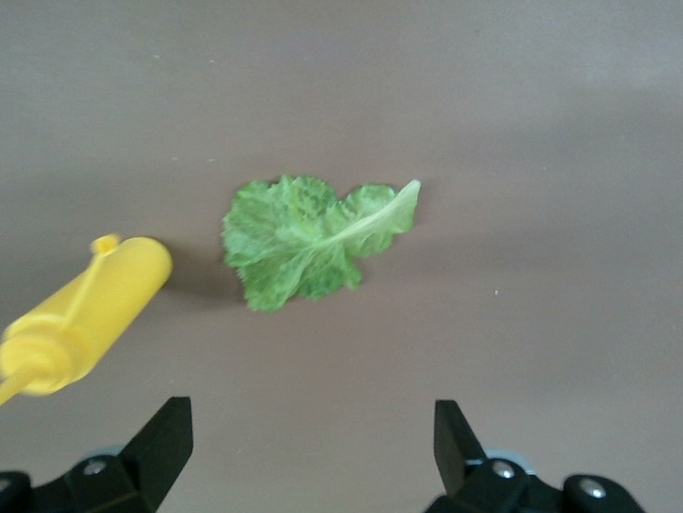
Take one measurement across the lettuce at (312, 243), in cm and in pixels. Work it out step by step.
True size ~ 13.9 cm
Edge pixels: (224, 243), (391, 243)
Apparent size = 391 - 224 = 167 px
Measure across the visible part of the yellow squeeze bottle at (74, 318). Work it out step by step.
True size ~ 4.7 cm
Edge pixels: (52, 296), (106, 350)
Apparent size = sqrt((106 - 52)**2 + (350 - 296)**2) = 76 px
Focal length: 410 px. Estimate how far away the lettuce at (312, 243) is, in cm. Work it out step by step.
Distance = focal length * true size / apparent size = 410 * 13.9 / 167 = 34.1 cm
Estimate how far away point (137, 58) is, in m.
0.301
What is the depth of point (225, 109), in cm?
31.6
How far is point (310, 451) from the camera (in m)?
0.450
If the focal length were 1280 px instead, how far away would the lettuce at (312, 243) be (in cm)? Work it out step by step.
Distance = focal length * true size / apparent size = 1280 * 13.9 / 167 = 106.5 cm
